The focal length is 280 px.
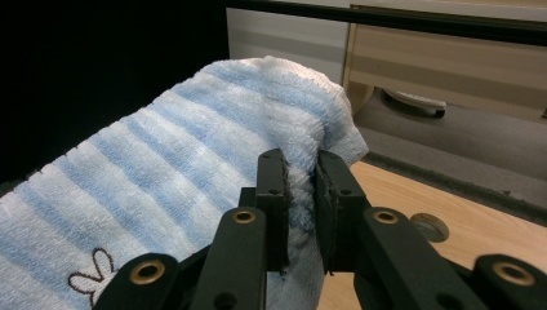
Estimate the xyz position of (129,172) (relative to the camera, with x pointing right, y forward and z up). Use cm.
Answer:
(-6.7, 13.0, -0.8)

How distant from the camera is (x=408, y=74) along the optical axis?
1.257 metres

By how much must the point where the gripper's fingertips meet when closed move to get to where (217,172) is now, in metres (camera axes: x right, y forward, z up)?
(-0.034, 0.016, -0.002)

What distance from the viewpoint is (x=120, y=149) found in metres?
0.138

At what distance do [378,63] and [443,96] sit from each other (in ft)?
1.033

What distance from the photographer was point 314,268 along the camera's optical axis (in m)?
0.093

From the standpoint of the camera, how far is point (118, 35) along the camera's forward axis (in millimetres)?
966

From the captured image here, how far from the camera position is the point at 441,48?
44.69 inches

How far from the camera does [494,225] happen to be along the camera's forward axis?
0.378 meters

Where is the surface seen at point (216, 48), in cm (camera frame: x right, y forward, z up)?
(-27.0, 133.0, 50.4)

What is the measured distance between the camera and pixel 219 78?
0.553 ft

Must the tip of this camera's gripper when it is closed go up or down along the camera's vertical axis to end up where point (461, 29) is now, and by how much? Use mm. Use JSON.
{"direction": "up", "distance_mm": 376}

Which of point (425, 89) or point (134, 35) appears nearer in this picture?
point (134, 35)

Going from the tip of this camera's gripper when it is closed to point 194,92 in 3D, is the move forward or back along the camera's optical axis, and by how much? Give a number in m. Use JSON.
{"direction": "forward", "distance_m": 0.057}

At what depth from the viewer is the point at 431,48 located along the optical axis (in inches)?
45.47

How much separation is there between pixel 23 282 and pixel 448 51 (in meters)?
1.382

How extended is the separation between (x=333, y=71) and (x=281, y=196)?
142.2 cm

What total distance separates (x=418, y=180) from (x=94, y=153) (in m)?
1.386

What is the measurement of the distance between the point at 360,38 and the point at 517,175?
98.0 centimetres

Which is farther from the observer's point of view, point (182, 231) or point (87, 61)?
point (87, 61)

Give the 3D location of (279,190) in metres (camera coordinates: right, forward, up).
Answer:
(0.002, 0.080, -0.010)

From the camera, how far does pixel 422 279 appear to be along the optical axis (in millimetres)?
49

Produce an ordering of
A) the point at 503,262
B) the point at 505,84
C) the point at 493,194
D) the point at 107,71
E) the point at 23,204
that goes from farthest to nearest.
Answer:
the point at 493,194 → the point at 505,84 → the point at 107,71 → the point at 23,204 → the point at 503,262

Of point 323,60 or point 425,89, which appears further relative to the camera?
point 323,60

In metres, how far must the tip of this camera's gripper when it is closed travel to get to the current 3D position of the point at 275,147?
0.013

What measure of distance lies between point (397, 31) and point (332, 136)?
128.0 cm

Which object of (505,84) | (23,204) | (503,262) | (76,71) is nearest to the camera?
(503,262)
